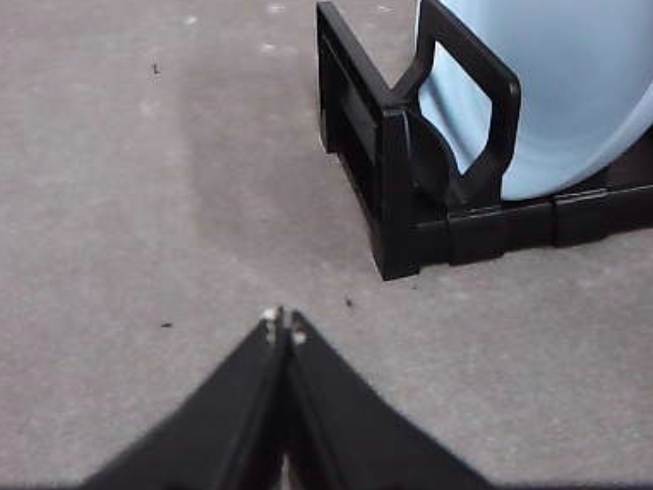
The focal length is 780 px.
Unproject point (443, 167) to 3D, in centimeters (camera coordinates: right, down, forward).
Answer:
(5.1, -3.4, 34.3)

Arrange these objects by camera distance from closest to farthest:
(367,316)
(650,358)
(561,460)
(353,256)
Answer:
(561,460), (650,358), (367,316), (353,256)

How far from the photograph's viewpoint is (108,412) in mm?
273

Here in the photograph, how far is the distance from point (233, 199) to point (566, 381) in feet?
0.56

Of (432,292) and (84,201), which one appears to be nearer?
(432,292)

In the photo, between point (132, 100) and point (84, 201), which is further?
point (132, 100)

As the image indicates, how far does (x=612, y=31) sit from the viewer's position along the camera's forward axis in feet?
1.01

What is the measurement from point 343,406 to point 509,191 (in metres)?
0.24

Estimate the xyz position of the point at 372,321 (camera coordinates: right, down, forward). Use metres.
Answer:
(0.018, 0.029, 0.304)

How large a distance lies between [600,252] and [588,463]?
0.11 metres

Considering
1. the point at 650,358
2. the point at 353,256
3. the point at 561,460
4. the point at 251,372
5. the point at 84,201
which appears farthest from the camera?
the point at 84,201

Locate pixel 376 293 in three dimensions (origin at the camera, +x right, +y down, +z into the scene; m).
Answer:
(0.020, 0.019, 0.317)

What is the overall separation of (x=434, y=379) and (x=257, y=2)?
388 mm

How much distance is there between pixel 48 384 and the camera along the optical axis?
28.4 centimetres

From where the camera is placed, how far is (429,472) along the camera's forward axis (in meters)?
0.08

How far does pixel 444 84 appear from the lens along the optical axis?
387 mm

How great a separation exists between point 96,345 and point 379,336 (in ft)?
0.35

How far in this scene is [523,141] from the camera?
33.1cm

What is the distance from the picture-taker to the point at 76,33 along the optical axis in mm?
549

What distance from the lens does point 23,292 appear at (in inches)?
12.74

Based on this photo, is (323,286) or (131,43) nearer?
(323,286)

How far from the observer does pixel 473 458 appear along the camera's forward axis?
25.5 centimetres

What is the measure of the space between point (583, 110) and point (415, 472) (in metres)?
0.26
